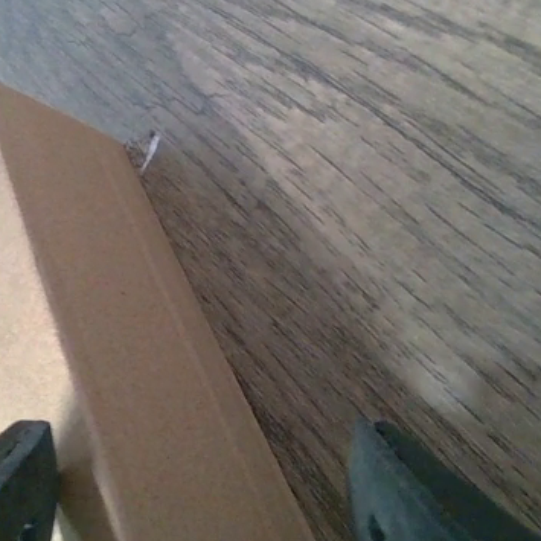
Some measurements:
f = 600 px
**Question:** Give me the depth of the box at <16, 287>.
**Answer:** 112 mm

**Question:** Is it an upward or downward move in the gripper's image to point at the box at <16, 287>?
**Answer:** Up

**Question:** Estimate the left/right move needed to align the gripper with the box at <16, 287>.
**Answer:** Left by 36 mm

